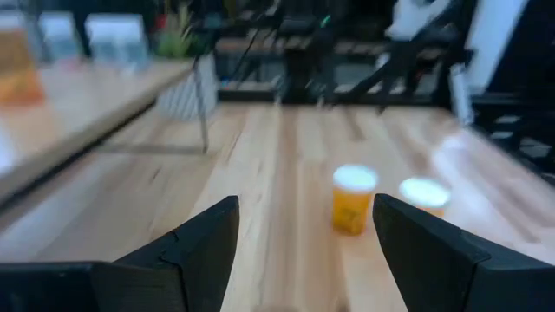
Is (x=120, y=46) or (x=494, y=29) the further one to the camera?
(x=494, y=29)

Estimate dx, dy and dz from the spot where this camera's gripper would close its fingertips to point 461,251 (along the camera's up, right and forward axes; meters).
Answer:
(-0.002, 0.031, -0.047)

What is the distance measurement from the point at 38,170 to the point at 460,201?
43.5cm

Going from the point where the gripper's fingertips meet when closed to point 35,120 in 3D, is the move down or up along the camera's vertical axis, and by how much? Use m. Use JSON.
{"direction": "up", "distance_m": 0.049}

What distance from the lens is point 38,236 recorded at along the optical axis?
30.3cm

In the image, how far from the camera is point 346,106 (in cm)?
70.8

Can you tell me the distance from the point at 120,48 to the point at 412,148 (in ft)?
1.560

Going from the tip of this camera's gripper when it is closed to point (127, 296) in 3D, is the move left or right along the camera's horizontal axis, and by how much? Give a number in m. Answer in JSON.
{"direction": "left", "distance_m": 0.034}

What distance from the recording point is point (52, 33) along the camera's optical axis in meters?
0.340

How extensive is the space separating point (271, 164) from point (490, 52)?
374.3cm

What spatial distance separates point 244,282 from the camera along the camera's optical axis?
10.10 inches

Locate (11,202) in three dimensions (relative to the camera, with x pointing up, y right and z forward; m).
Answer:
(-0.055, -0.341, 0.353)

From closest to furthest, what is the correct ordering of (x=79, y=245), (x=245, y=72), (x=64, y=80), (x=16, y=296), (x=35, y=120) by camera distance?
(x=16, y=296) < (x=35, y=120) < (x=79, y=245) < (x=64, y=80) < (x=245, y=72)

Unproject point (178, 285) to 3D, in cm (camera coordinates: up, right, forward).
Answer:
(-2.7, -2.1, 5.9)

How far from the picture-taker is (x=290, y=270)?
270 mm

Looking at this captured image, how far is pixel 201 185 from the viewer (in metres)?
0.393

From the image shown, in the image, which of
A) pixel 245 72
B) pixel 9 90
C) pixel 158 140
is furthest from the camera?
pixel 245 72

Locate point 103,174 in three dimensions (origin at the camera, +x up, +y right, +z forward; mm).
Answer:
(-23, -262, 414)

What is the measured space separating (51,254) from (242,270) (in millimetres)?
196

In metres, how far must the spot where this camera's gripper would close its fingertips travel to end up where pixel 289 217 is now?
0.234

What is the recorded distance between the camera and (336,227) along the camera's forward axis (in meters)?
0.320

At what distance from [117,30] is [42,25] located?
0.330ft

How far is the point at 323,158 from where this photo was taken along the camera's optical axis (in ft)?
1.543

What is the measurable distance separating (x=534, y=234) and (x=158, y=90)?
1.481ft

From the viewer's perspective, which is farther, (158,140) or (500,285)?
(158,140)

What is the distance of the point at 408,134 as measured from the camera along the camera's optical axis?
0.560 m

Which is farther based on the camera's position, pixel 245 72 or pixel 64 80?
pixel 245 72
